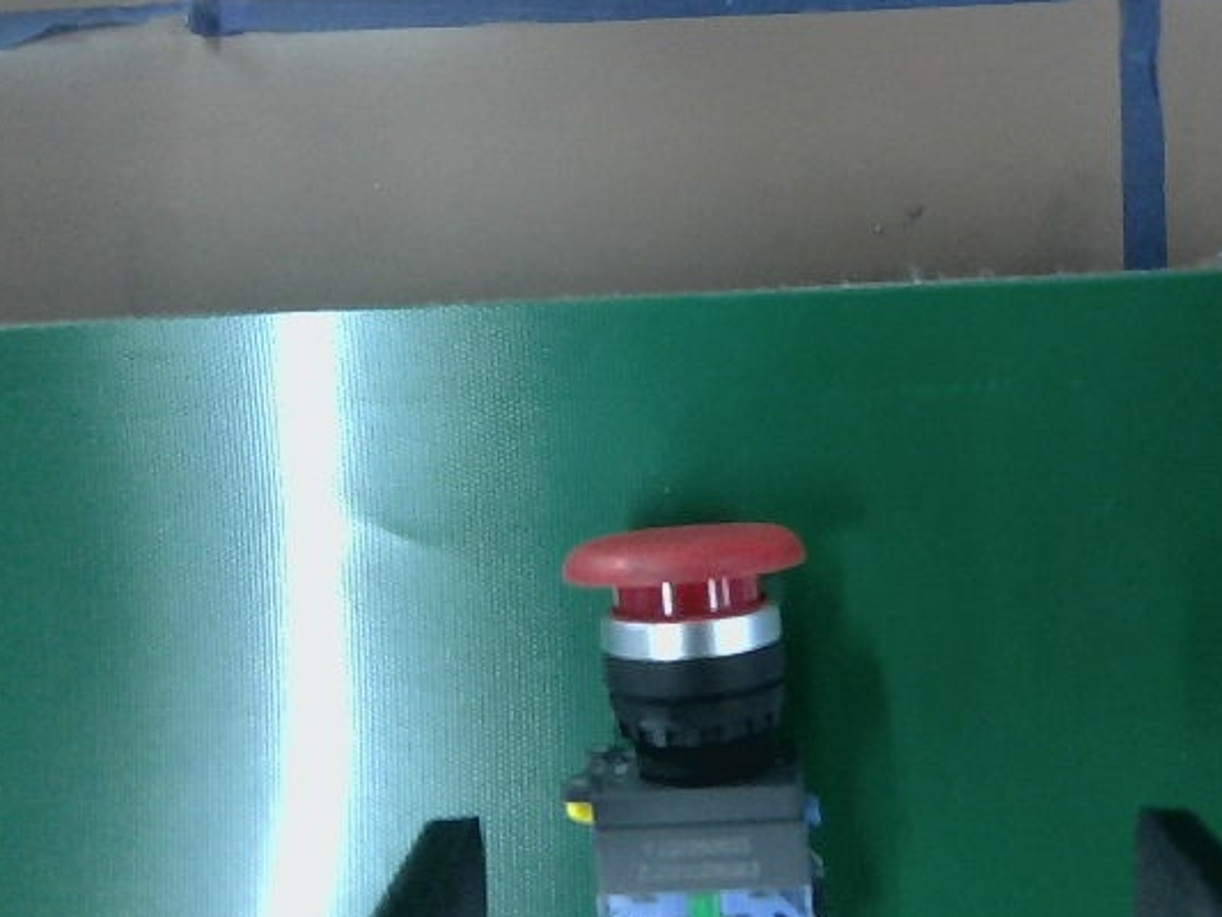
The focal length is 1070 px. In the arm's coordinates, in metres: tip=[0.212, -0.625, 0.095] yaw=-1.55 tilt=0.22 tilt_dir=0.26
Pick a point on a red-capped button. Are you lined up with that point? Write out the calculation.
Red-capped button: pixel (679, 695)
Where the gripper would land: (802, 820)
Error right in the picture: about -0.020 m
Error up in the picture: about 0.020 m
Picture right, in the arm's axes = (cos(yaw), sin(yaw)) = (cos(-1.55), sin(-1.55)) = (0.021, -1.000)
Picture up, in the arm's axes = (-sin(yaw), cos(yaw)) = (1.000, 0.021)
Move = error right * picture right + error up * picture up = -0.020 * (0.021, -1.000) + 0.020 * (1.000, 0.021) = (0.020, 0.020) m
New position = tip + move = (0.212, -0.625) + (0.020, 0.020) = (0.232, -0.605) m
Length of the move = sqrt(0.020^2 + 0.020^2) = 0.028 m
Lined up (within 0.02 m)? 0.028 >= 0.02, so no
